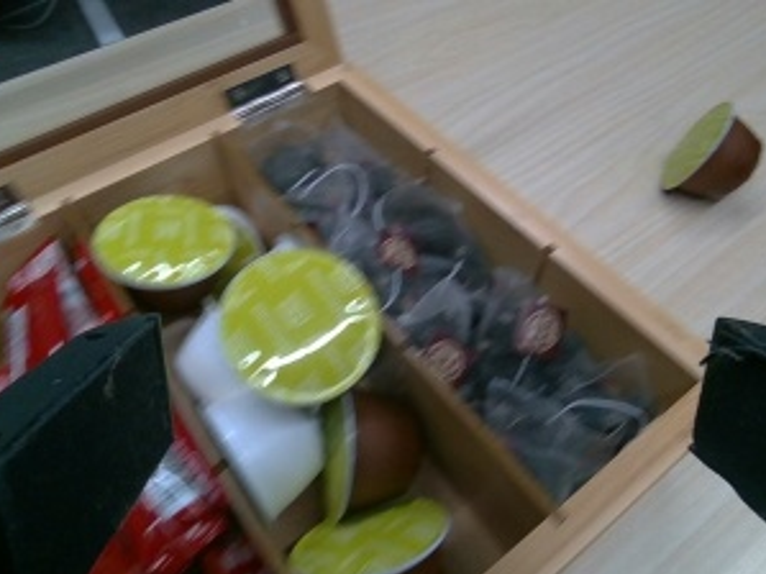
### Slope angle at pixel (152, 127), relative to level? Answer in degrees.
Approx. 61°

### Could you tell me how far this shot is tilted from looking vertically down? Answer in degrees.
Approx. 37°

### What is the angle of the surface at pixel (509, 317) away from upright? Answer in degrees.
Approx. 53°

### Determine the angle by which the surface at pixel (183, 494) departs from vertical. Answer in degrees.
Approx. 86°

